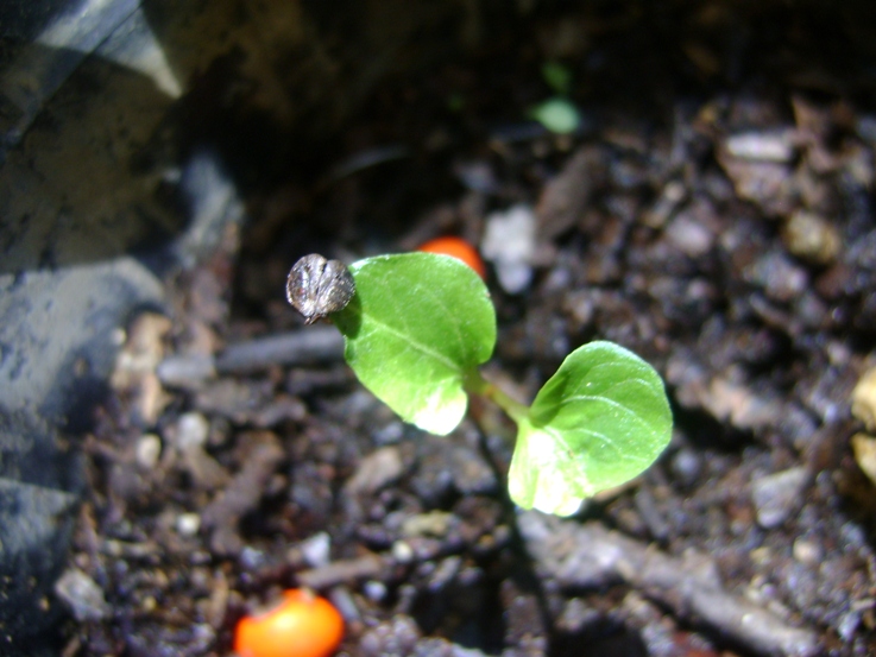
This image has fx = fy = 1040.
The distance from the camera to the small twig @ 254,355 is nine centimetres.
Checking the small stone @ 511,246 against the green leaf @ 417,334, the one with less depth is the green leaf.
